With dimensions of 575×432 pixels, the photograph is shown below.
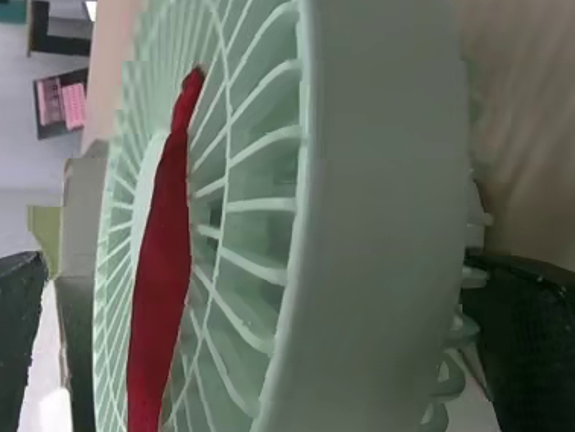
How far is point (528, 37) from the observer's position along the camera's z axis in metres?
0.132

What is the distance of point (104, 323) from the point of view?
0.615 feet

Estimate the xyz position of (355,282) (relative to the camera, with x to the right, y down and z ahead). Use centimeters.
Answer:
(0.7, 0.7, 6.6)

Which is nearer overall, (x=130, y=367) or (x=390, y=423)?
(x=390, y=423)

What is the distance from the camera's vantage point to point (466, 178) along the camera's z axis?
0.238 feet

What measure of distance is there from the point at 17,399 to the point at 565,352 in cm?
7.2

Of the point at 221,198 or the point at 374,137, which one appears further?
the point at 221,198

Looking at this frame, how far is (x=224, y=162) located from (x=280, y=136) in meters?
0.030

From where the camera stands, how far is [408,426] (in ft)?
0.250

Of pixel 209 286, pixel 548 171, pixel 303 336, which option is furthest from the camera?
pixel 548 171

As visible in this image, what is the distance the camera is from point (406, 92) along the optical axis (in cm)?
7.1

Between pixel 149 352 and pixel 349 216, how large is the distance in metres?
0.065

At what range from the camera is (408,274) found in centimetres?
6.9

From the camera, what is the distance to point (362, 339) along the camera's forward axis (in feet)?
0.224

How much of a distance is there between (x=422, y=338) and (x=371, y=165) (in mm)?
22

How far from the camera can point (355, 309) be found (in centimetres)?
6.7

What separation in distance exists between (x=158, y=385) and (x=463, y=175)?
0.227 feet

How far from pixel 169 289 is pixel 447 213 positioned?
0.205 ft

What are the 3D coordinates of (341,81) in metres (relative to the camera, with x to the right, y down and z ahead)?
(0.006, -0.015, 0.068)

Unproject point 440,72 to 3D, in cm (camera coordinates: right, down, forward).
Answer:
(1.8, -1.7, 7.5)

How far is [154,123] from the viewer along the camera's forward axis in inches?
6.78

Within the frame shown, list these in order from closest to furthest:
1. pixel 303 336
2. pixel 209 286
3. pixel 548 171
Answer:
pixel 303 336
pixel 209 286
pixel 548 171

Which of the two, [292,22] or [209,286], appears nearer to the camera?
[292,22]
